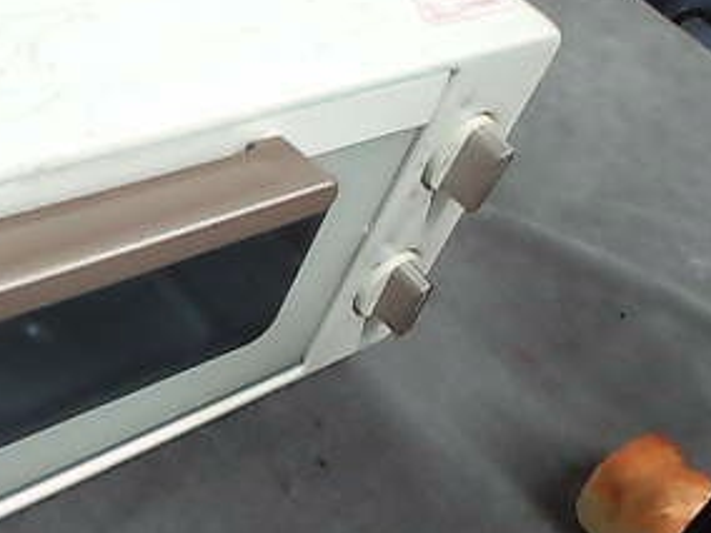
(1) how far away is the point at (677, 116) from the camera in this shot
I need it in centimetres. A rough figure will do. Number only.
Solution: 90
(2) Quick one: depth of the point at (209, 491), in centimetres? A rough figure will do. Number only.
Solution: 48
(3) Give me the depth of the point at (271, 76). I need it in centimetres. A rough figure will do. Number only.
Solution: 34
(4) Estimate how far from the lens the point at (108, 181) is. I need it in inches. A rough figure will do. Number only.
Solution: 12
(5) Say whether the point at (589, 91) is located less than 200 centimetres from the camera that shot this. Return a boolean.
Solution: true
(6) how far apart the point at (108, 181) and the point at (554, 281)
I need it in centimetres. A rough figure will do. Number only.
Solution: 42
